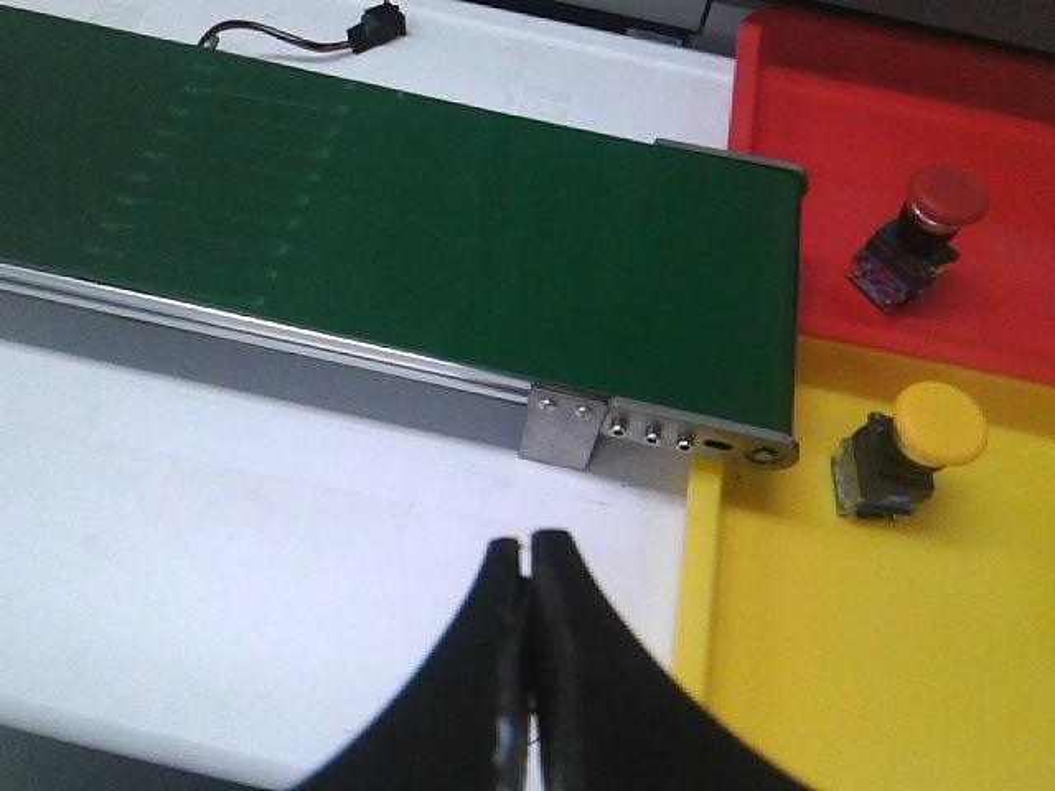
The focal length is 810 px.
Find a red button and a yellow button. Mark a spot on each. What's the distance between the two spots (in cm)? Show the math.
Red button: pixel (938, 205), depth ≈ 39.1 cm
Yellow button: pixel (932, 427), depth ≈ 33.1 cm
Difference in the image plane ≈ 10.8 cm
Depth difference = 39.1 − 33.1 = 6.0 cm
Distance = √(difference in the image plane² + depth difference²) = √(10.8² + 6.0²) = 12.4 cm
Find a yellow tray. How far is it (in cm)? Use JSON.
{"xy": [889, 658], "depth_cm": 35.8}
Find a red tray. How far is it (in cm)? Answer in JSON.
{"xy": [858, 99], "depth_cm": 54.1}
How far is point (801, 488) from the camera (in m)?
0.396
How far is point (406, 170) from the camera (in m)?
0.386
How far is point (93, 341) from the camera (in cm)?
40.8
